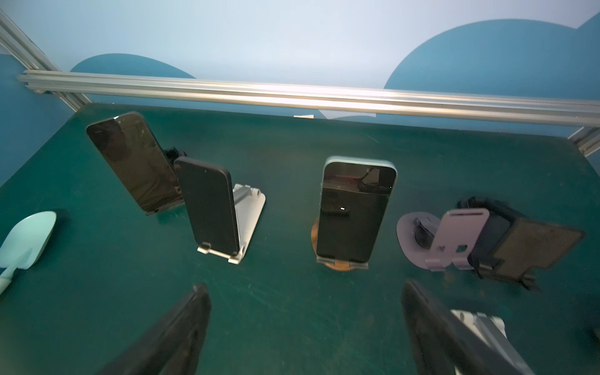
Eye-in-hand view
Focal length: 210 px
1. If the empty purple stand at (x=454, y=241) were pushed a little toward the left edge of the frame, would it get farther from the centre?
no
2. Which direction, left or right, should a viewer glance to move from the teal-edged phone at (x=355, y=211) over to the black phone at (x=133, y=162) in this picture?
left
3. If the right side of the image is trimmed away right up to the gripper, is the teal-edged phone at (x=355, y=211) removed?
yes
